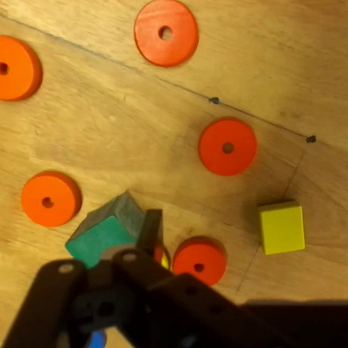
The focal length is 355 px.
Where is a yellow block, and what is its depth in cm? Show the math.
Position in the image: (283, 228)
Endpoints: (279, 202), (285, 252)
Apparent size = sqrt((285 - 279)^2 + (252 - 202)^2) = 50 px
Real size ≈ 3.4 cm
Distance from the camera = focal length * real size / apparent size = 355 * 3.4 / 50 = 24.1 cm
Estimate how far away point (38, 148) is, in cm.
23.4
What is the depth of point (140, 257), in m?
0.115
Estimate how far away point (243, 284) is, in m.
0.261
